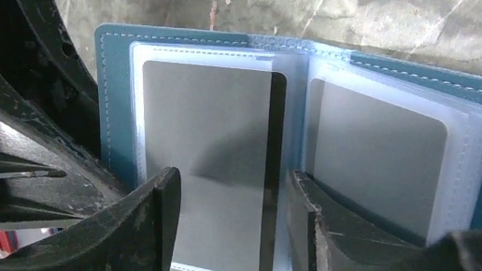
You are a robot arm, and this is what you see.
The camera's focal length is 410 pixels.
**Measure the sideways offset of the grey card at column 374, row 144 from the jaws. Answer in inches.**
1.6 right

